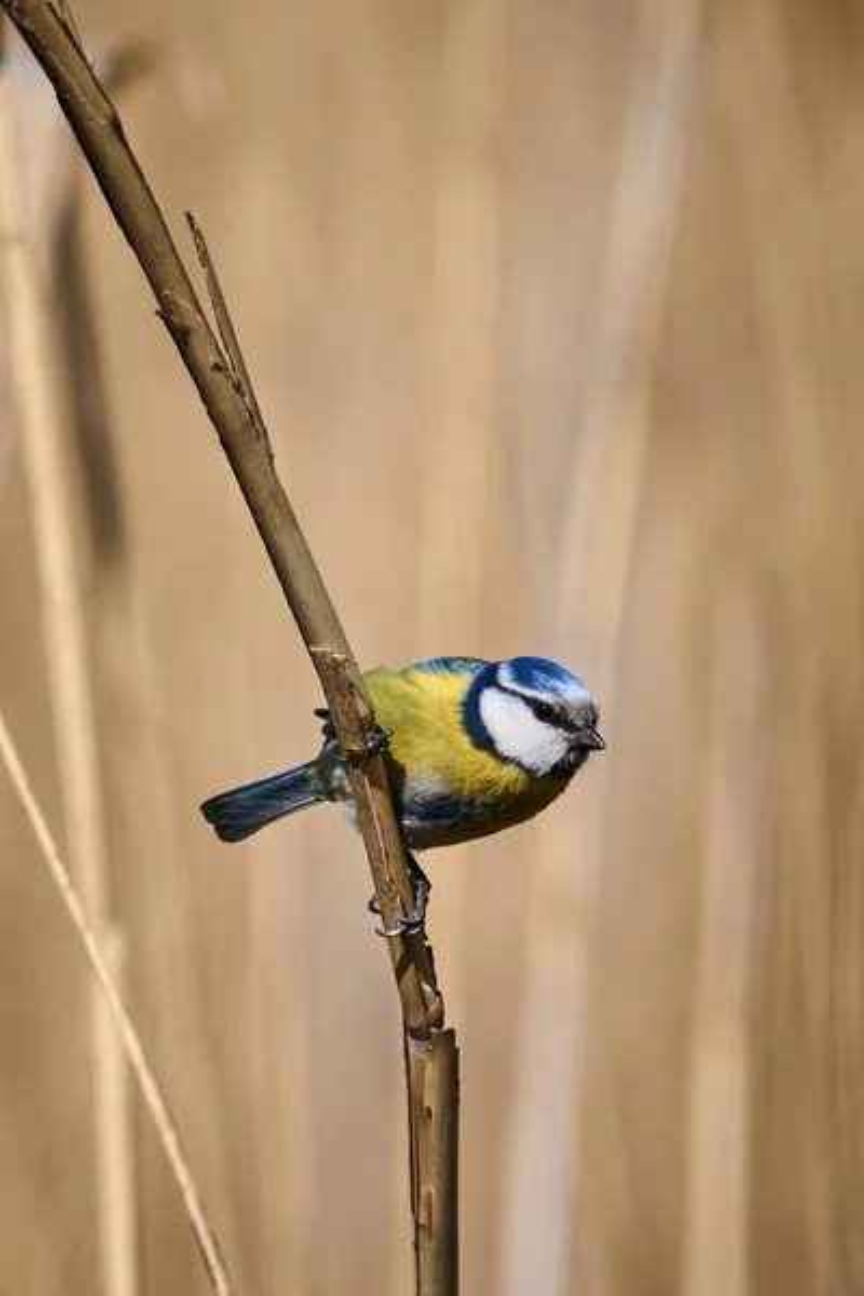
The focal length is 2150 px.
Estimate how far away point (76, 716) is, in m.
0.55
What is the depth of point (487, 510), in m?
0.65
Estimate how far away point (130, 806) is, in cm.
61.8
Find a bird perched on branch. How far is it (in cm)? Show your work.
Position in the image: (443, 757)
Opposite edges: (214, 826), (595, 709)
Span in pixels = sqrt((595 - 214)**2 + (826 - 709)**2) = 399 px
True span ~ 10.5 cm
Depth = focal length * true span / span in pixels = 2150 * 10.5 / 399 = 56.6 cm
